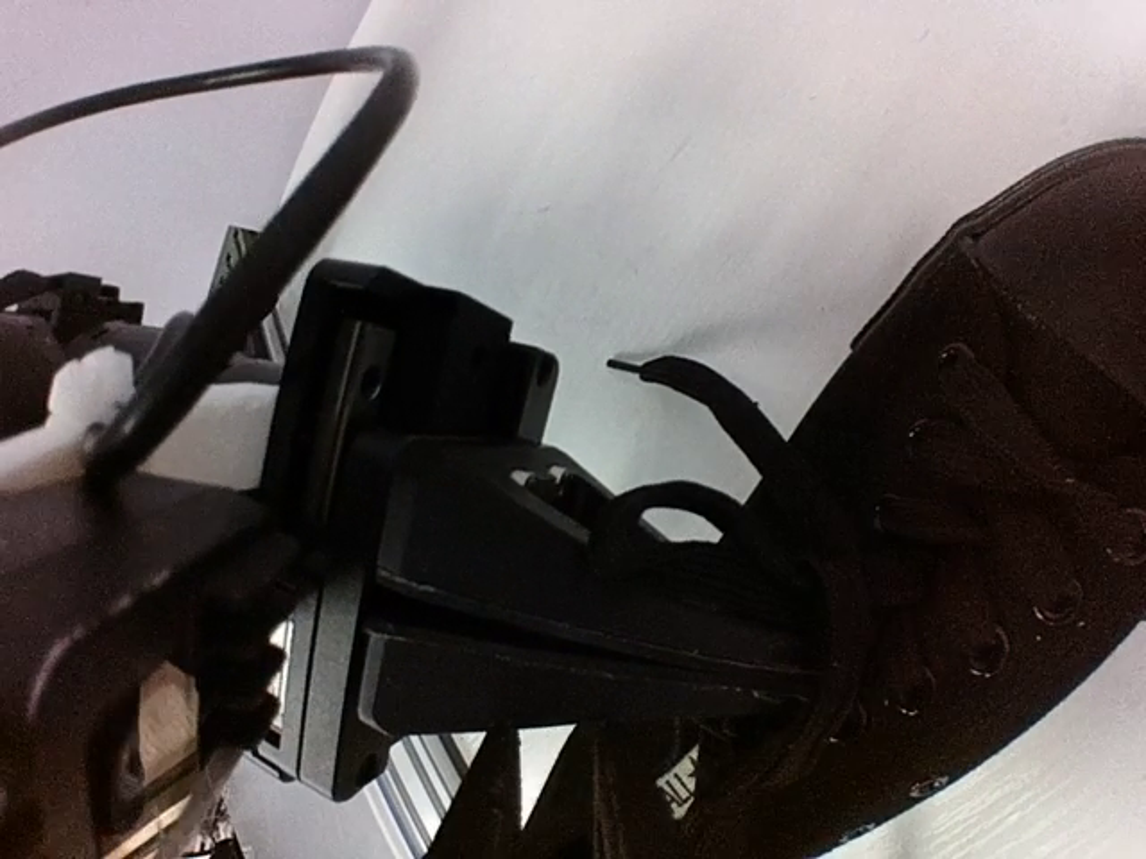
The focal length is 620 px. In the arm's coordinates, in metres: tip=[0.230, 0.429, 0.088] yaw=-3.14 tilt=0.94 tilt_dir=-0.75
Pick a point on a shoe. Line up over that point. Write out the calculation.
Shoe: at (973, 439)
Going straight down, the gripper lands at: (573, 739)
Error right in the picture ≈ 0.055 m
Error up in the picture ≈ 0.048 m
Picture right, in the arm's axes = (cos(yaw), sin(yaw)) = (cos(-3.14), sin(-3.14)) = (-1.000, -0.002)
Picture up, in the arm's axes = (-sin(yaw), cos(yaw)) = (0.002, -1.000)
Move = error right × picture right + error up × picture up = 0.055 × (-1.000, -0.002) + 0.048 × (0.002, -1.000) = (-0.055, -0.048) m
Target = tip + move = (0.230, 0.429) + (-0.055, -0.048) = (0.175, 0.381) m
Distance to move = √((-0.055)² + (-0.048)²) = 0.073 m
Lined up before the move (within 0.02 m)? 0.073 ≥ 0.02, so no
